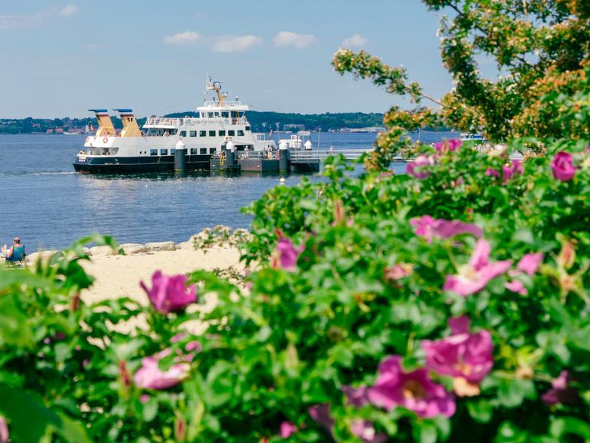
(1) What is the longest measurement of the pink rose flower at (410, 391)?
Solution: Around 2.7 inches.
